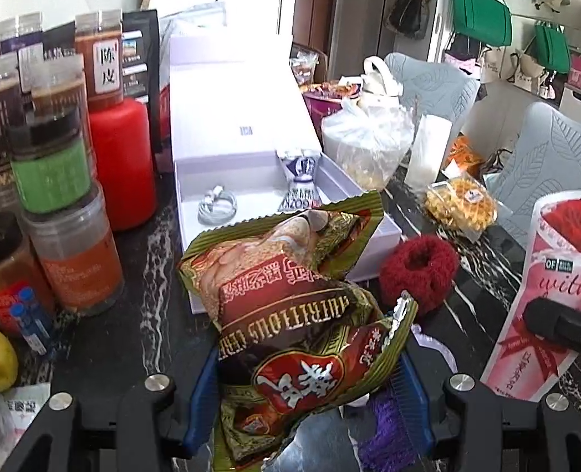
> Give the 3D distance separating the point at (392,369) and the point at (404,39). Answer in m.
2.689
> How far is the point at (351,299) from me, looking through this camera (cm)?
8.9
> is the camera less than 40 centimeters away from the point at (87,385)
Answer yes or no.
Yes
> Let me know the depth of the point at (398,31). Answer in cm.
203.3
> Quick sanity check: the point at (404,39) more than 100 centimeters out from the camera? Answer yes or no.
Yes
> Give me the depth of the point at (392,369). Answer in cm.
8.8
